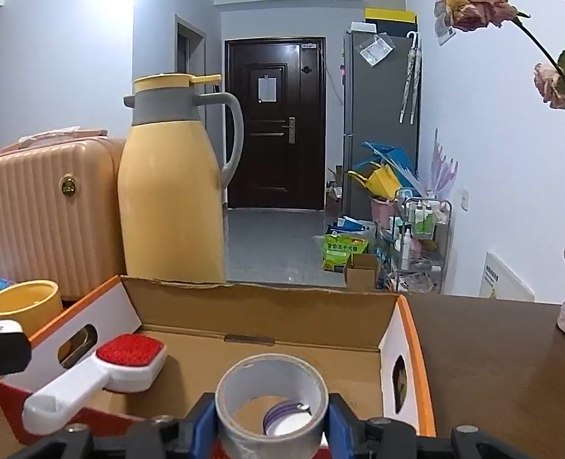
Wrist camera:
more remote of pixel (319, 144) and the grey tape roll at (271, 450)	Pixel (319, 144).
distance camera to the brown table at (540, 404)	313 millimeters.
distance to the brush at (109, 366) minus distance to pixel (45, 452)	205 millimeters.
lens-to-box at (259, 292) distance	426 millimeters.
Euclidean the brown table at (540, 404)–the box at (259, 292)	323 millimeters.
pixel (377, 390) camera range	348 millimeters.
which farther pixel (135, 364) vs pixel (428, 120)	Pixel (428, 120).
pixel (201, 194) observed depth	494 millimeters.
